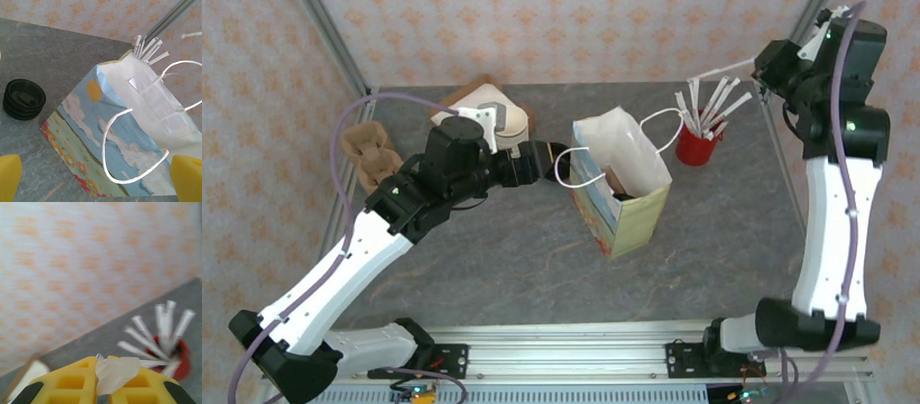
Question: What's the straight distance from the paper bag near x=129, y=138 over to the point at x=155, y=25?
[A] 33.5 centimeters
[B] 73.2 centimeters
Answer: [B]

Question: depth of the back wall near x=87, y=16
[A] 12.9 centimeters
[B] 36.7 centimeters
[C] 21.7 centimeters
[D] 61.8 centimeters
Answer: [D]

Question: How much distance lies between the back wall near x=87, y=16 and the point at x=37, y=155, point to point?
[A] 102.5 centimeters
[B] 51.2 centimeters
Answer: [B]

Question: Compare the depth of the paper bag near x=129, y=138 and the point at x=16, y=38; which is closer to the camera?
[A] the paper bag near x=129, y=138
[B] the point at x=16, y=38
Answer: [A]

